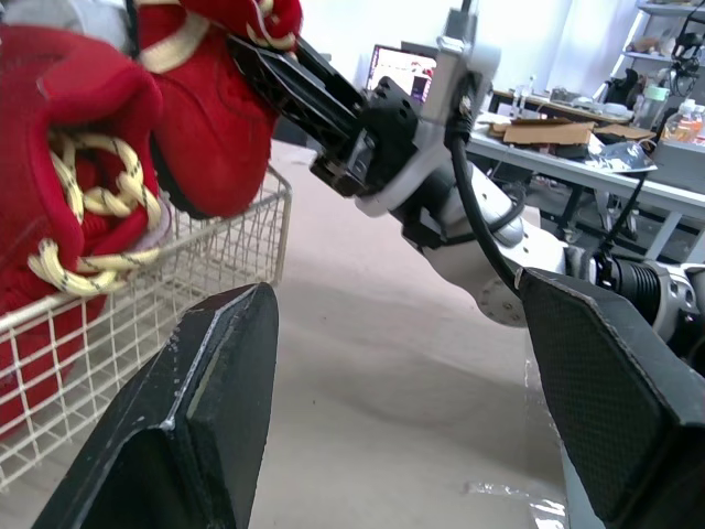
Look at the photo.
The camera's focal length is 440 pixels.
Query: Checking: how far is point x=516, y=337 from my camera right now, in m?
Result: That's 0.357 m.
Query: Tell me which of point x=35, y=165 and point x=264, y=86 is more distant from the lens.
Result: Point x=264, y=86 sits farther back.
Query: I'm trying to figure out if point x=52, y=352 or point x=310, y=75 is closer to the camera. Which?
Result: Point x=52, y=352.
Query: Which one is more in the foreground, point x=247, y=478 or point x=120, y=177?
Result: I'd say point x=247, y=478.
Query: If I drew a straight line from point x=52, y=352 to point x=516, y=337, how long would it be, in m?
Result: My estimate is 0.317 m.
